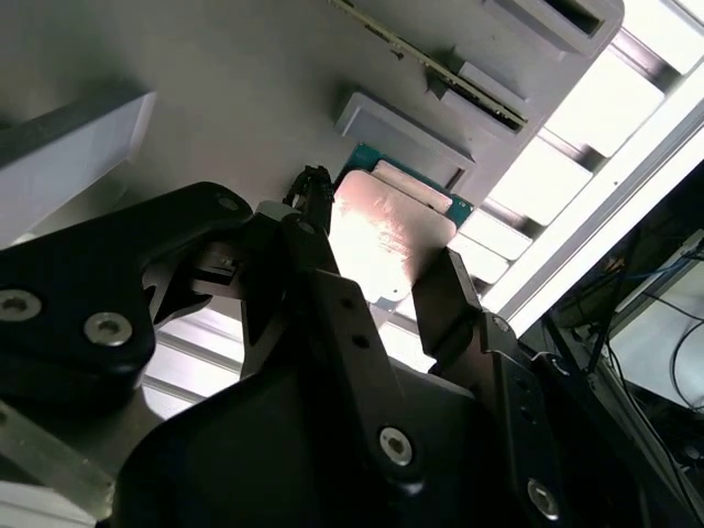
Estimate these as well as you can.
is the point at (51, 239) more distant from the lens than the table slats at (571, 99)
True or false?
false
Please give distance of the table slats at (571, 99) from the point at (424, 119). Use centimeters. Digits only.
6.1
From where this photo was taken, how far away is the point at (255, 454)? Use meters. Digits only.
0.062
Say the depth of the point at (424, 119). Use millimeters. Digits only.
176
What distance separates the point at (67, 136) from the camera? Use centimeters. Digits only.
12.4
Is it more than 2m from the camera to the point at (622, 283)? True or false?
false
